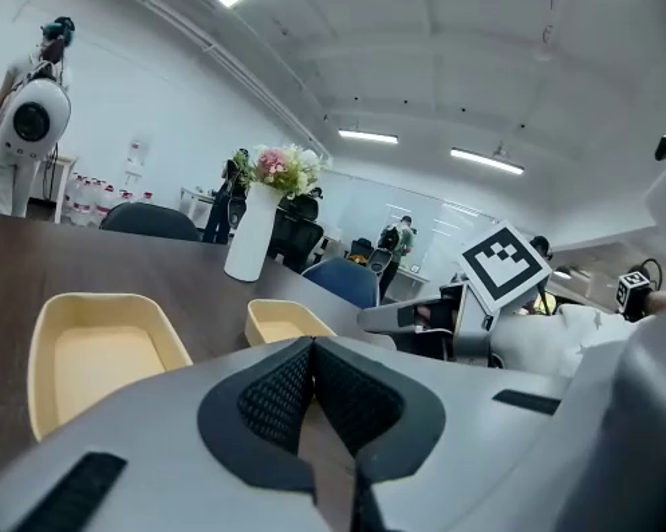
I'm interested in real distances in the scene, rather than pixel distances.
From the point at (172, 140) to the point at (342, 185) it is 12 feet.
From the viewpoint, the point at (359, 168) is farther than the point at (265, 141) by approximately 4 feet.
Going straight from the point at (268, 267) to the point at (265, 141) covers 13 feet.
Ranking the point at (342, 185) and the point at (333, 110) by depth, the farther comes out as the point at (342, 185).
Looking through the camera, the point at (268, 267) is about 2 feet away.
Measured from the camera, the point at (361, 165) is 15 feet away.
